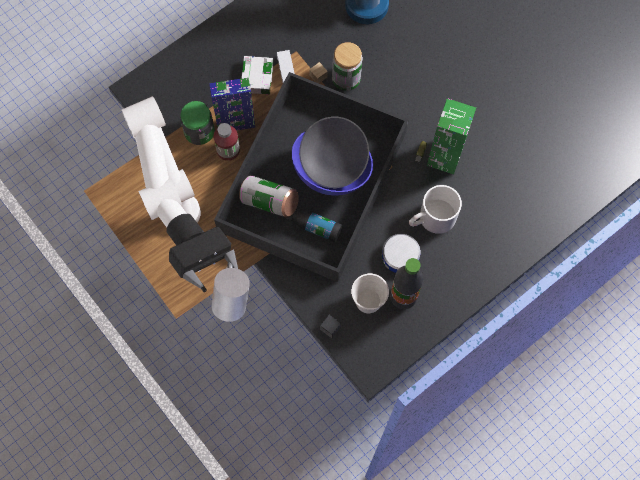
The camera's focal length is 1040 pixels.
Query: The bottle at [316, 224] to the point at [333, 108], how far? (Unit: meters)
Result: 0.31 m
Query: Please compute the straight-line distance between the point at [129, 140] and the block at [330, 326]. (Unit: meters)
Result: 1.46 m
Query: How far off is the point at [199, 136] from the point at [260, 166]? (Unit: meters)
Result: 0.16 m
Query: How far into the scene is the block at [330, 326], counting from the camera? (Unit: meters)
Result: 2.27 m
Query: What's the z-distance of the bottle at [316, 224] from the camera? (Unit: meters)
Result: 2.33 m
